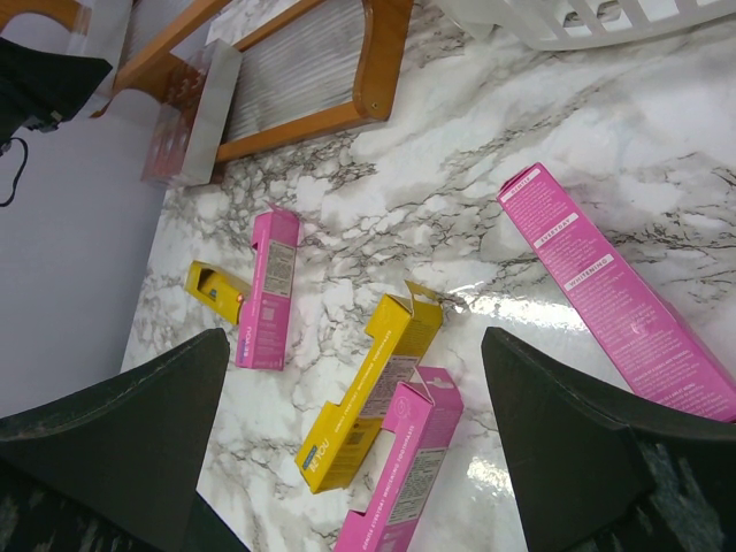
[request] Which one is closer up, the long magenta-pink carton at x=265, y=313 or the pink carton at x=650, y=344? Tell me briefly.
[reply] Closer: the pink carton
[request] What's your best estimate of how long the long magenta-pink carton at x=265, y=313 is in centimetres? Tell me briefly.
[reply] Somewhere around 16.3 cm.
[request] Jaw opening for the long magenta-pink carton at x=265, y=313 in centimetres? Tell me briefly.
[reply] Roughly 4.0 cm.
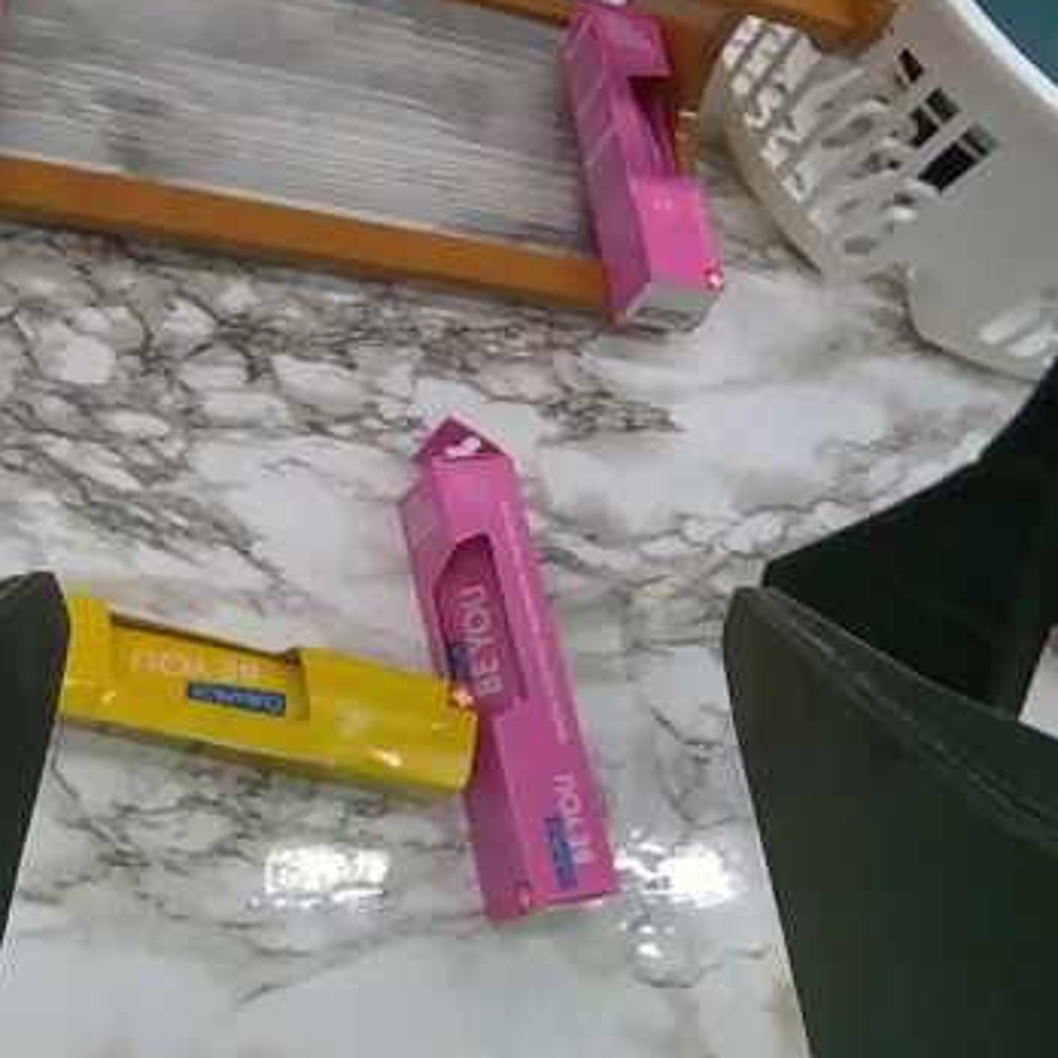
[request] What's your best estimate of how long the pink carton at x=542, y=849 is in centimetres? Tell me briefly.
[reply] Somewhere around 17.8 cm.
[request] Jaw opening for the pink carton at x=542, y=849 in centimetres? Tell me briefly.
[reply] Roughly 4.1 cm.
